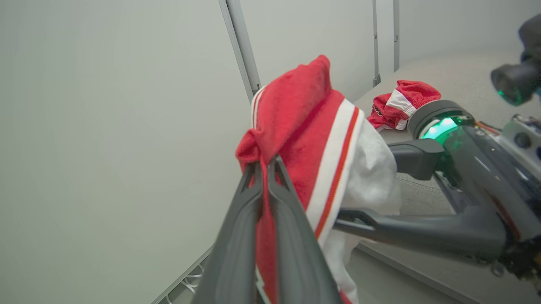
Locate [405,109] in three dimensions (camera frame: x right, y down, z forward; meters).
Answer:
(0.294, -0.076, 0.438)

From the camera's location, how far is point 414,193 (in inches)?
14.77

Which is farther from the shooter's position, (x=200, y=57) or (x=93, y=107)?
(x=200, y=57)

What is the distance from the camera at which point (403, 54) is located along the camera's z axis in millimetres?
1418

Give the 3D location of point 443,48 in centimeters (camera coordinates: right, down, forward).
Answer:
(106.0, -58.5, 120.8)

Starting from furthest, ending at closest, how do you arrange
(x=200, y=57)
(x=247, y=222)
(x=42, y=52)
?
1. (x=200, y=57)
2. (x=42, y=52)
3. (x=247, y=222)

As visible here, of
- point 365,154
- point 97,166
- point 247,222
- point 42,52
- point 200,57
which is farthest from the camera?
point 200,57

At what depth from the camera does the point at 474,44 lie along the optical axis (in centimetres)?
107.9

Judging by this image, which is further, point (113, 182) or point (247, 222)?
point (113, 182)

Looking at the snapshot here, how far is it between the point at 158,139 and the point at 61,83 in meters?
0.217

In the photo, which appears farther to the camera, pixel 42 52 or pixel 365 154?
pixel 42 52

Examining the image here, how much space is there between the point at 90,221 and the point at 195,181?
0.844 ft

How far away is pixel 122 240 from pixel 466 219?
0.645 meters

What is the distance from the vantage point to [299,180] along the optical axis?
0.329ft

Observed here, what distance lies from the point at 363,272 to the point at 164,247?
22.33 inches

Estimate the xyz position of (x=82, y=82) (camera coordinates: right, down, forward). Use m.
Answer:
(-0.380, -0.127, 0.410)

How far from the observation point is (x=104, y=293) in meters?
0.487

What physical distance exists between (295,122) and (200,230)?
0.659 metres

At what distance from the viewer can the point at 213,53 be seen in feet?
1.980

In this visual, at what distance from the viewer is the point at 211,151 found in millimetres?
646

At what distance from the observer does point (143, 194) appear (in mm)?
524

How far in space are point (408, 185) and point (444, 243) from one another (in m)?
0.355

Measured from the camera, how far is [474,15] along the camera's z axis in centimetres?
101.6
